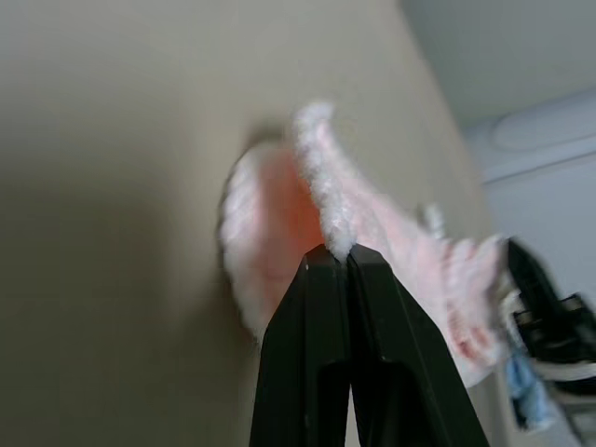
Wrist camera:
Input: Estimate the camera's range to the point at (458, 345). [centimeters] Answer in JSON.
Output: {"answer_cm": 27.0}
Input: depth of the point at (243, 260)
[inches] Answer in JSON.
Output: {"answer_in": 4.3}
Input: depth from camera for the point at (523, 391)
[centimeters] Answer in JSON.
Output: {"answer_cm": 47.5}
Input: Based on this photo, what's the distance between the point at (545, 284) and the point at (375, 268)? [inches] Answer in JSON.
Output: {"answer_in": 11.6}
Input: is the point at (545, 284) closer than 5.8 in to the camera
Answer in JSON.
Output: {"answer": false}
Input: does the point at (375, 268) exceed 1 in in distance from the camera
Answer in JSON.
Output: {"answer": true}
